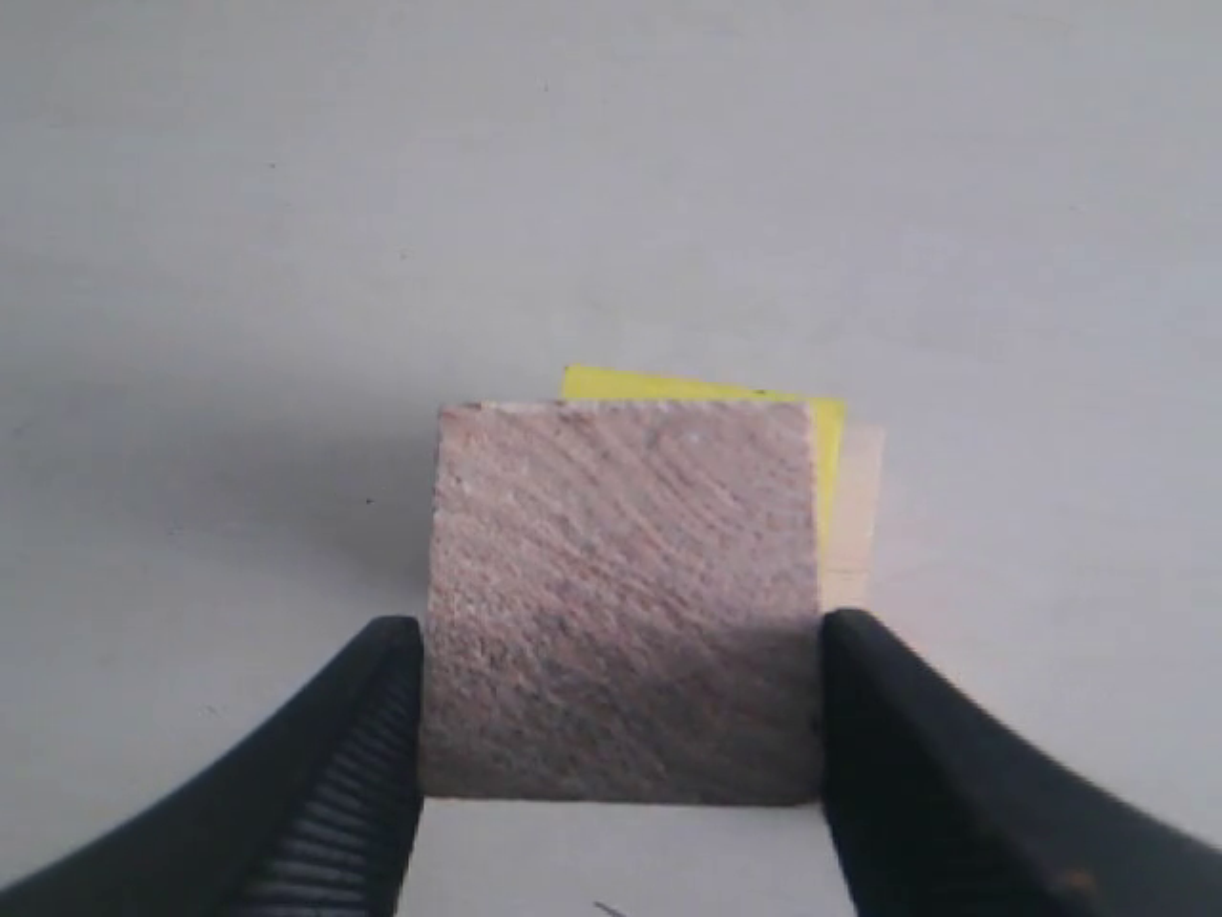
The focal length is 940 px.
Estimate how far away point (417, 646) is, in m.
0.11
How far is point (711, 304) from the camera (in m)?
0.35
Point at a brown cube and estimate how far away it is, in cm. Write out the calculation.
Position in the image: (621, 629)
Edge pixels: (620, 404), (620, 799)
Size in pixels = 799 - 404 = 395 px
Actual size ~ 4.4 cm
Distance = focal length * actual size / size in pixels = 940 * 4.4 / 395 = 10.5 cm
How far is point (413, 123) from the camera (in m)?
0.40
